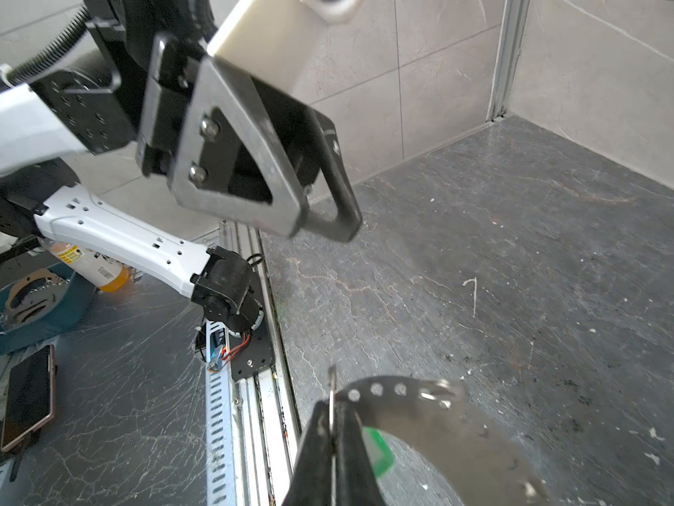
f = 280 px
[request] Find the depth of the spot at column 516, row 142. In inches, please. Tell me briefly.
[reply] The spot at column 516, row 142 is at a depth of 26.2 inches.
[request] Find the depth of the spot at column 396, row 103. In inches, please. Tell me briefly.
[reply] The spot at column 396, row 103 is at a depth of 27.6 inches.
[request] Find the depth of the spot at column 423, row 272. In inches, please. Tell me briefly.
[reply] The spot at column 423, row 272 is at a depth of 19.7 inches.
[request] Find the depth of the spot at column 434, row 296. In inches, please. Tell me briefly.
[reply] The spot at column 434, row 296 is at a depth of 18.3 inches.
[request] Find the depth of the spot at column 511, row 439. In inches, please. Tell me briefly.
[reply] The spot at column 511, row 439 is at a depth of 13.0 inches.
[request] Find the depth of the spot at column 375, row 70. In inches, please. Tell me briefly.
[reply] The spot at column 375, row 70 is at a depth of 25.1 inches.
